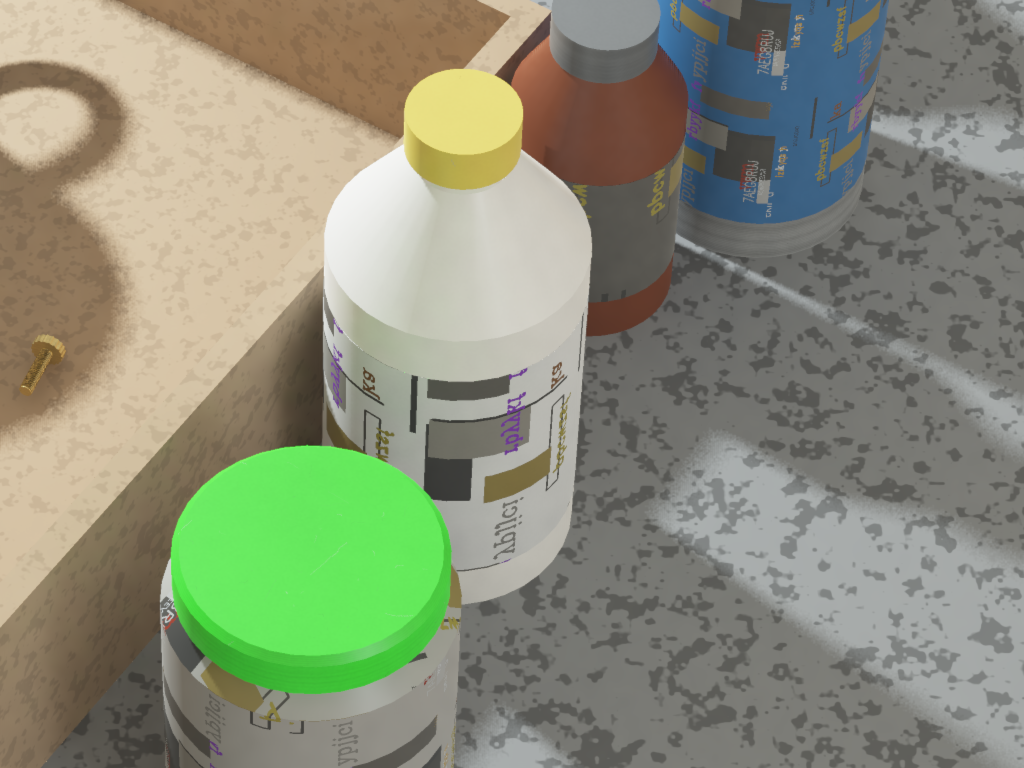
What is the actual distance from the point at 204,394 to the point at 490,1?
16.6 centimetres

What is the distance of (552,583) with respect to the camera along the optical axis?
1252 mm

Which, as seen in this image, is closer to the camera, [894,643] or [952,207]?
[894,643]

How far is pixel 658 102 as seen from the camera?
1.256m

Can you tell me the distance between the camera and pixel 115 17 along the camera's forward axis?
4.536 ft

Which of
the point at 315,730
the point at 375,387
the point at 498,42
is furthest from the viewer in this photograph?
the point at 498,42

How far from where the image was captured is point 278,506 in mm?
1125

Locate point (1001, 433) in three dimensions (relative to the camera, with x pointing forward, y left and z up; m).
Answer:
(1.293, -0.140, -0.014)

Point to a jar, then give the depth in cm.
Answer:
(310,618), 110.3 cm

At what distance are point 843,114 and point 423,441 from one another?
0.599 feet

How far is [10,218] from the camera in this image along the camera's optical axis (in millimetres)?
1328

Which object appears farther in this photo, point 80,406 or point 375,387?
point 80,406

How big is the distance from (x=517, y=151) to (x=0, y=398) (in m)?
0.208

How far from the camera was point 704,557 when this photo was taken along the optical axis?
1.260 m

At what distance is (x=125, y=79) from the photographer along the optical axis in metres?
1.366

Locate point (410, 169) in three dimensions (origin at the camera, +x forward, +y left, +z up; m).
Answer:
(1.157, 0.026, 0.055)

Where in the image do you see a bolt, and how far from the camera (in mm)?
(44, 356), 1286 mm

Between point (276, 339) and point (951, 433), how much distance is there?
0.204 metres

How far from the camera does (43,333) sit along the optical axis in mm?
1300
